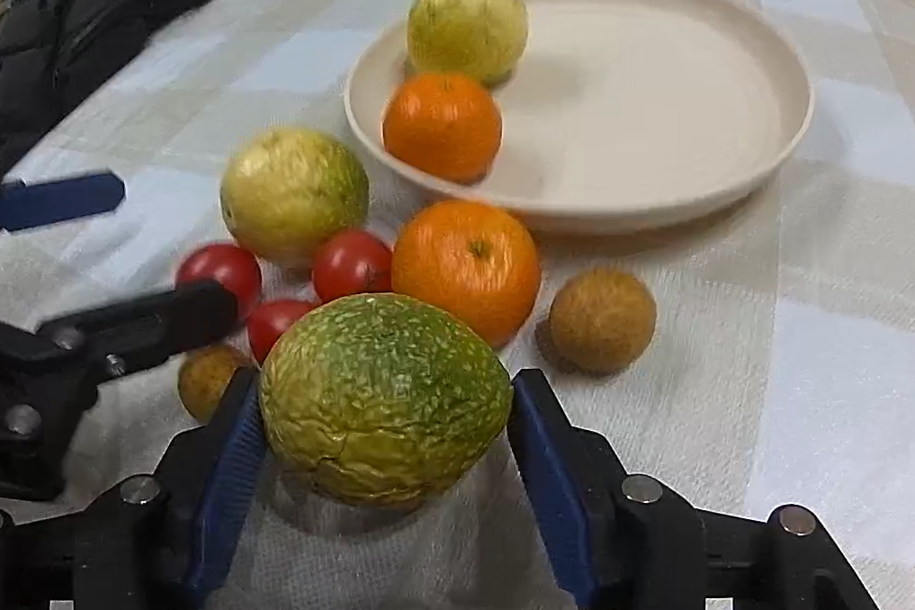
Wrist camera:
### Suppose the photo fades out column by column, beginning on the left. Is the dark jacket near 112,5 gone before the middle of the picture?
a) yes
b) no
a) yes

### Which way should a virtual pan shift the view, left or right, so that the dark jacket near 112,5 drifts toward the edge?
a) left
b) right
b) right

### After applying np.flipud to the image, which would appear lower, the dark jacket near 112,5 or the wrinkled green-yellow fruit near 384,398?
a) the dark jacket
b) the wrinkled green-yellow fruit
a) the dark jacket

### Adding atmospheric haze in post, where far objects fade toward gray, which of the wrinkled green-yellow fruit near 384,398 or the dark jacket near 112,5 would fade more toward gray?
a) the dark jacket
b) the wrinkled green-yellow fruit
a) the dark jacket

### Using screen coordinates where y increases downward, is the dy needed to move a cursor from the dark jacket near 112,5 to the wrinkled green-yellow fruit near 384,398 positive or negative?
a) negative
b) positive
b) positive

### If the camera's view of one object were obstructed by the other after lining them up, which would be getting obstructed, the wrinkled green-yellow fruit near 384,398 or the dark jacket near 112,5?
a) the dark jacket
b) the wrinkled green-yellow fruit
a) the dark jacket

